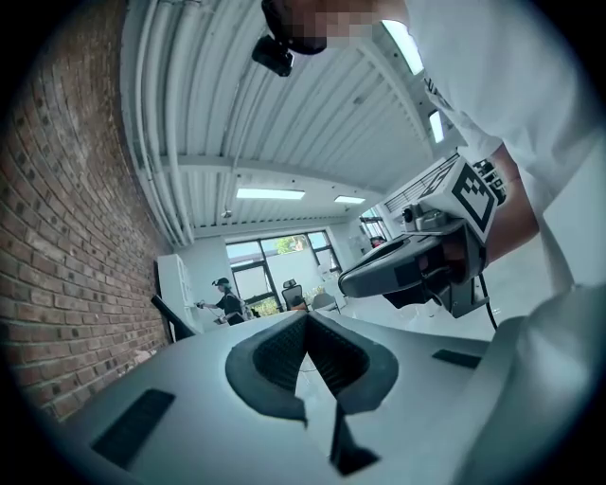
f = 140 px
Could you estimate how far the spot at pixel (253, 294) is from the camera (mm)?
Depth: 3229 mm.
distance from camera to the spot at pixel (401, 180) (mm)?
It's about 3936 mm away.
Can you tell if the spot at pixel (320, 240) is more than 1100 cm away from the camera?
no
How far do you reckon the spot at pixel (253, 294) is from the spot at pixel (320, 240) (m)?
Close to 2.839 m.
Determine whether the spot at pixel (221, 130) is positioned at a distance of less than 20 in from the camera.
no
